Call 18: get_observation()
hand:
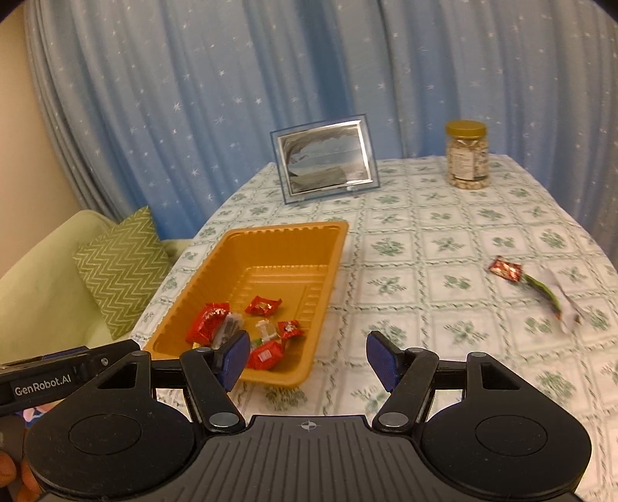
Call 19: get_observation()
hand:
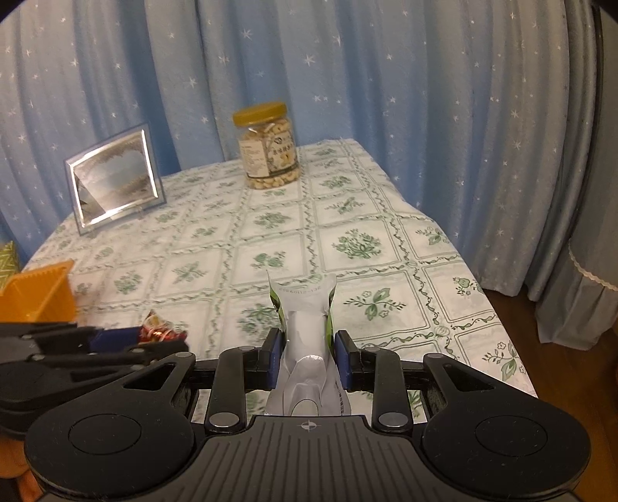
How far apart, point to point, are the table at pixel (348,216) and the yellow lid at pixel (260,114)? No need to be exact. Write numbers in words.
Twenty-three centimetres
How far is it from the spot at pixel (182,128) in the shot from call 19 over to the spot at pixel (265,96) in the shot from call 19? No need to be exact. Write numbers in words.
Twenty-three centimetres
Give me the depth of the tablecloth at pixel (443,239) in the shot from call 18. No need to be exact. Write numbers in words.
Forty-four centimetres
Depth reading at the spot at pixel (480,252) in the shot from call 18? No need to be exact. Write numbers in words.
Thirty-nine centimetres
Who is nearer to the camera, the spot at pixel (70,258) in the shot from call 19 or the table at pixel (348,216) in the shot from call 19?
The table at pixel (348,216) in the shot from call 19
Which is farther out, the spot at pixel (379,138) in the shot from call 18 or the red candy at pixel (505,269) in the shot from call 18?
The spot at pixel (379,138) in the shot from call 18
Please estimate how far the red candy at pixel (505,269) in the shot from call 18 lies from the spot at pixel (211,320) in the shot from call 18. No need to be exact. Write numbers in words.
Forty centimetres
